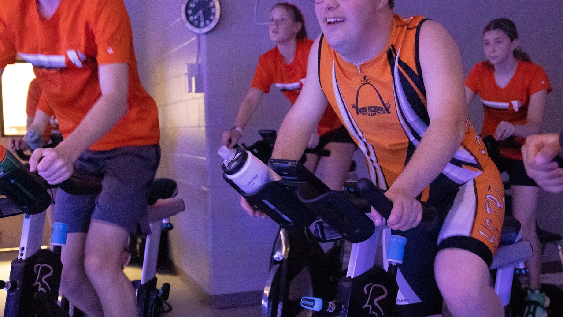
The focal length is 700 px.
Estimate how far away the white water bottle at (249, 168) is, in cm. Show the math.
Endpoints: (218, 148), (261, 187)
True size ≈ 10.4 cm
Size in pixels = √((261 − 218)² + (187 − 148)²) = 58 px
Depth = focal length × true size / size in pixels = 700 × 10.4 / 58 = 125.5 cm
